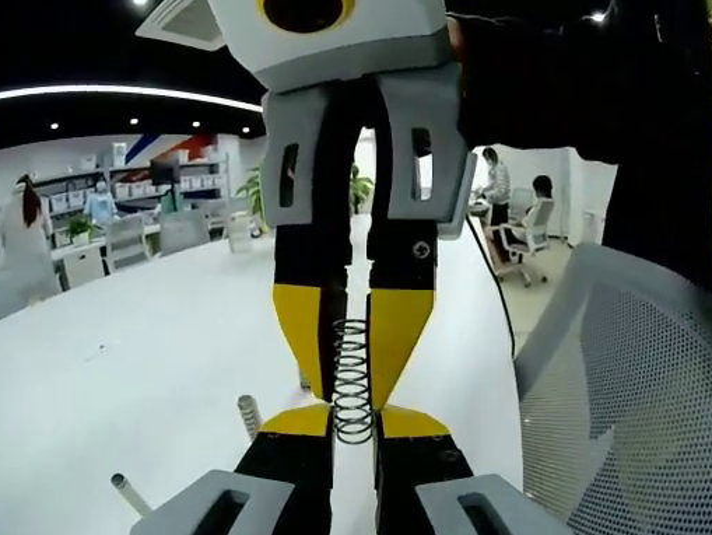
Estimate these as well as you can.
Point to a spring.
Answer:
(354, 381)
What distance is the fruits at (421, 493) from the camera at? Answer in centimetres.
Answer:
No fruits in this image.
